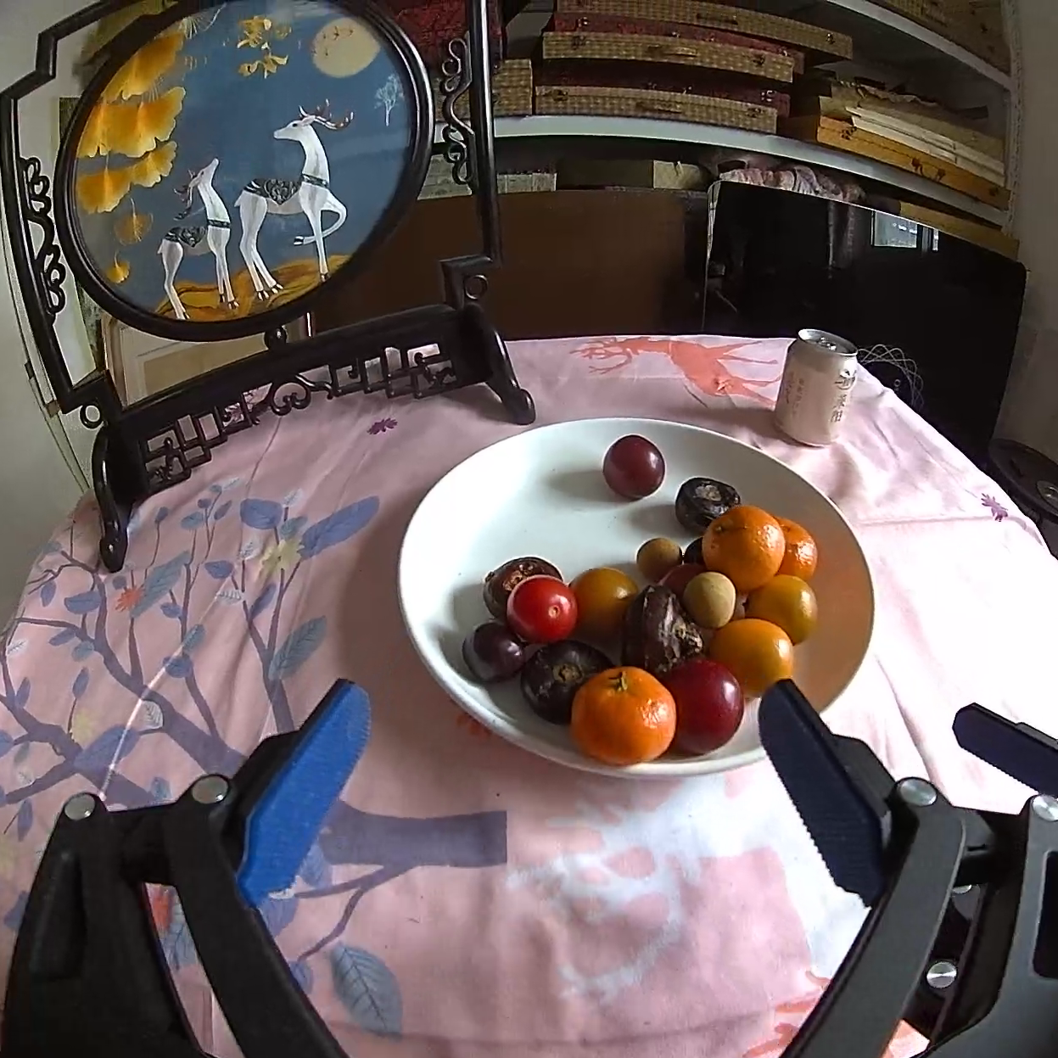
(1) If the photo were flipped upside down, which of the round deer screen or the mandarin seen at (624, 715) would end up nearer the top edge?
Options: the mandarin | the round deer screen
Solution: the mandarin
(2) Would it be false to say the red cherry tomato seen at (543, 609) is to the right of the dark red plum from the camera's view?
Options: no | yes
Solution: yes
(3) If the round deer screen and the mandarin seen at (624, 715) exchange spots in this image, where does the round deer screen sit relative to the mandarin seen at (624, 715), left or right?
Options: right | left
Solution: right
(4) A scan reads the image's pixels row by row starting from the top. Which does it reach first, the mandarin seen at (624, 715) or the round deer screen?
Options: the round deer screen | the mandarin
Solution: the round deer screen
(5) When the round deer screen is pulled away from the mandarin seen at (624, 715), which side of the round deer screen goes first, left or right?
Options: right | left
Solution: left
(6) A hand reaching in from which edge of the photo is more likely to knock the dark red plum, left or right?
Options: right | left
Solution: right
